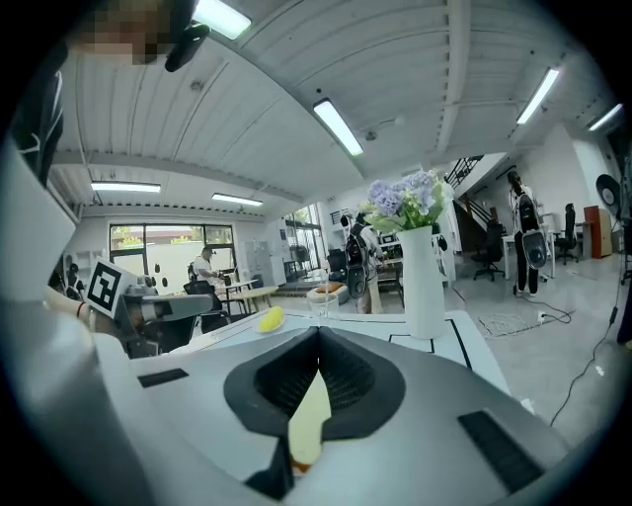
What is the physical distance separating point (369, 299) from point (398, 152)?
3.123 metres

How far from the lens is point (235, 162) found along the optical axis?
2.219 metres

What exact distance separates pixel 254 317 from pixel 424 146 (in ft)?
13.391

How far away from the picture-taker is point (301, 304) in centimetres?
337.5

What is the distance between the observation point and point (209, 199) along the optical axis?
3193mm

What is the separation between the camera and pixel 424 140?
86.87 inches

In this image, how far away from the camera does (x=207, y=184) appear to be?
2.588 metres

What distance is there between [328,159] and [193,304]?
10.574 feet

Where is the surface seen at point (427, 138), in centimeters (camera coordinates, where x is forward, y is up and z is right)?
(213.5, 232.3, 217.3)

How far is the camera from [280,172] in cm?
286.5

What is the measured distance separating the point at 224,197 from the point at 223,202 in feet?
3.863

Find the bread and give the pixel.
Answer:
[309, 421]

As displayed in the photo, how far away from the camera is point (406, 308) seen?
0.993 feet

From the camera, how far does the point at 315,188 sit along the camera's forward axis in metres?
3.861

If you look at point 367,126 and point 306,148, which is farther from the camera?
point 306,148

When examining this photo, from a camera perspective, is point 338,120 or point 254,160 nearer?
point 338,120

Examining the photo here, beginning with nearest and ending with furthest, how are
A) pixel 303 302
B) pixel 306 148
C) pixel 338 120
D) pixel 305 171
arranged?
1. pixel 338 120
2. pixel 306 148
3. pixel 305 171
4. pixel 303 302

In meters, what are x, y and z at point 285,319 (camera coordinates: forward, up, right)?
(0.549, -0.254, -0.128)
